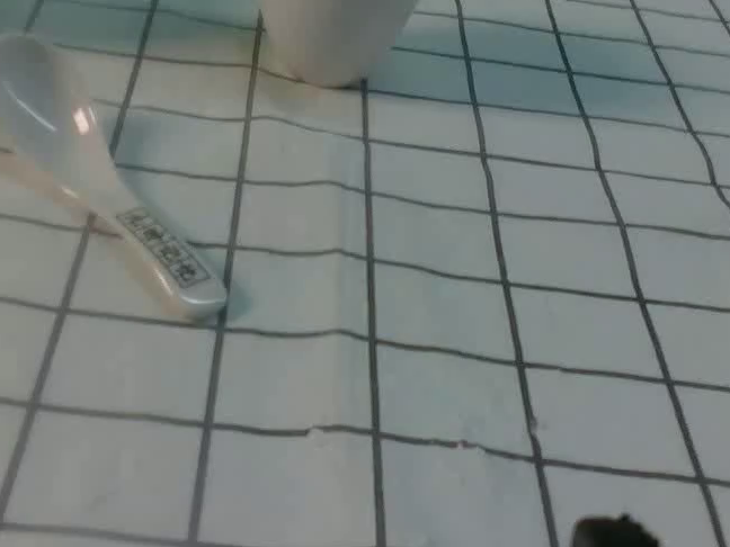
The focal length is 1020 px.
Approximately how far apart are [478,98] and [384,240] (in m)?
0.118

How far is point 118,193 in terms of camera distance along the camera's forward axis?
351 millimetres

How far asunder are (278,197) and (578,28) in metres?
0.226

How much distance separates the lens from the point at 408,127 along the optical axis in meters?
0.430

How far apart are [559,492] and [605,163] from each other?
0.183m

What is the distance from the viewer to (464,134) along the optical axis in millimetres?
434

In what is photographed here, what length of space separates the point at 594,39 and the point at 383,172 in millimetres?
178

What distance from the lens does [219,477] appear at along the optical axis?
27.6cm

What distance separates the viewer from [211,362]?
30.8cm

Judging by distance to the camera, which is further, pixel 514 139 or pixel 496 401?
pixel 514 139

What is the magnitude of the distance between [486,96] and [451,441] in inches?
8.18

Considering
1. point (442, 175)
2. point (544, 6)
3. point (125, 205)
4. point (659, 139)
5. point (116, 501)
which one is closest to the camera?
point (116, 501)

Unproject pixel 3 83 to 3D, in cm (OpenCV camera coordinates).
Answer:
(-12.8, -6.7, 36.4)

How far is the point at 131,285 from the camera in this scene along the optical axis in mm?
329

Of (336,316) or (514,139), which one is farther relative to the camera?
(514,139)

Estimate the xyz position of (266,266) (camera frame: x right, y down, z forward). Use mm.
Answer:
(-34, -2, 347)

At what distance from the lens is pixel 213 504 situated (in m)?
0.269

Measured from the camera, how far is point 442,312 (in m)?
0.344

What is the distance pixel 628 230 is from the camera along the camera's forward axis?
399mm

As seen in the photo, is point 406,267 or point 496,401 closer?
point 496,401

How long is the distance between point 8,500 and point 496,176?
0.232 meters

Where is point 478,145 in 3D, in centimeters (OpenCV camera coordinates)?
(4.7, -5.3, 42.8)

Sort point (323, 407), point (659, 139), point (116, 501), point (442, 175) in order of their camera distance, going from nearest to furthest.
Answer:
point (116, 501), point (323, 407), point (442, 175), point (659, 139)
